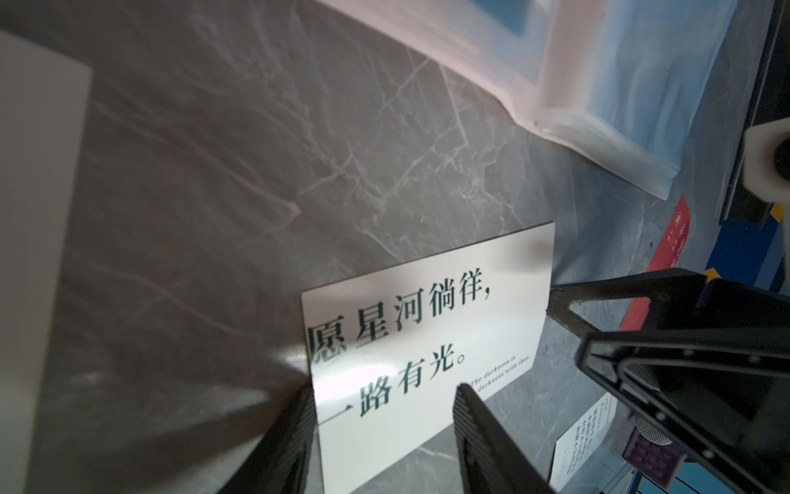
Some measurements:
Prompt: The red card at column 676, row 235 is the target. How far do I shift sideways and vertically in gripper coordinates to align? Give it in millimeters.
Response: You'd move 312 millimeters to the right and 40 millimeters down.

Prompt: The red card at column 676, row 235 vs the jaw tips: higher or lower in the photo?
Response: The red card at column 676, row 235 is higher in the photo.

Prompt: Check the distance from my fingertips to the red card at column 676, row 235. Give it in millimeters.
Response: I'd put it at 376 millimeters.

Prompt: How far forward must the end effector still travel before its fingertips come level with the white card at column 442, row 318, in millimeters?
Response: 35 millimeters in the pointing direction.

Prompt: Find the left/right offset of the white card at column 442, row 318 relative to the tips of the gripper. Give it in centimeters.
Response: About 2.5 centimeters to the right, I think.

